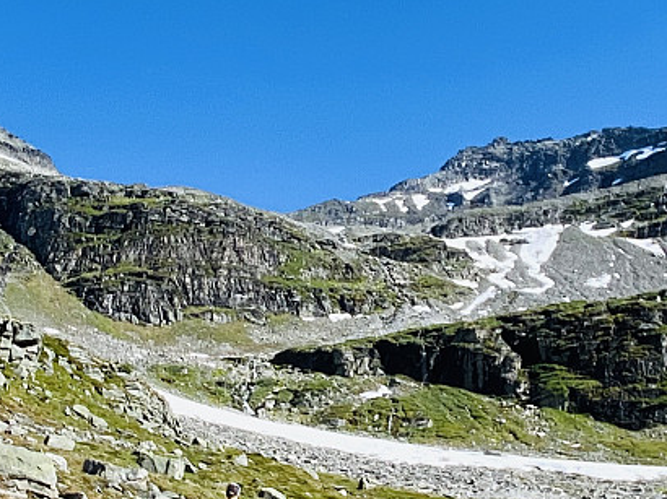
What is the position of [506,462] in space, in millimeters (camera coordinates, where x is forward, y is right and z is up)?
(75750, 16612, -20481)

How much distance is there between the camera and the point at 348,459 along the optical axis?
228ft

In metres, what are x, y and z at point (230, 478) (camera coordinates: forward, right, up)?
(35.38, -4.46, -10.14)

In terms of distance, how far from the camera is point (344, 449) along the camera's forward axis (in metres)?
76.2

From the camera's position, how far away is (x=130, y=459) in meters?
30.6

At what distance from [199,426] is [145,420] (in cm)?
3486

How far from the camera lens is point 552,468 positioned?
7306cm

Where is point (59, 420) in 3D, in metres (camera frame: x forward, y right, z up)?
(33.72, -11.18, -7.13)

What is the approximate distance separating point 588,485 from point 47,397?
148 ft

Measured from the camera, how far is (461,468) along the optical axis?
68.4 metres

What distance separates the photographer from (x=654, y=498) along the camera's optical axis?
58374 millimetres

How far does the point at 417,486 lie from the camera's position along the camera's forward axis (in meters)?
58.2

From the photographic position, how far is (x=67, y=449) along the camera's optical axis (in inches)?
1034

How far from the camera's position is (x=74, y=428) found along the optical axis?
33.5m
